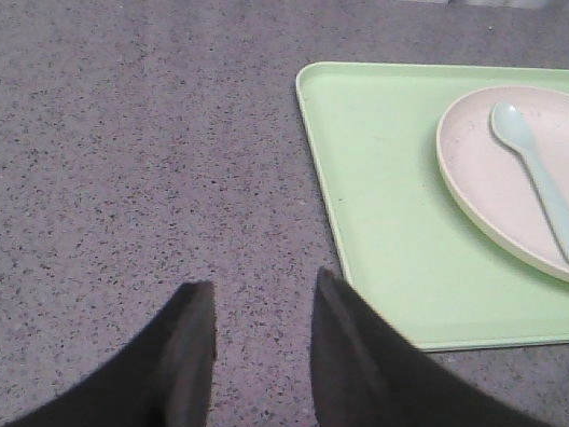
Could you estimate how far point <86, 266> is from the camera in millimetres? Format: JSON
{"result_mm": 310}
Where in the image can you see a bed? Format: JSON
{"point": null}
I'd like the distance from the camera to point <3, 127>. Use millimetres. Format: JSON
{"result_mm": 369}
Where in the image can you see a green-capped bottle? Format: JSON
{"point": null}
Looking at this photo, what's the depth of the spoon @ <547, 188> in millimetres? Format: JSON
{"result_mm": 395}
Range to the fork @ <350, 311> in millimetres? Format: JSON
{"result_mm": null}
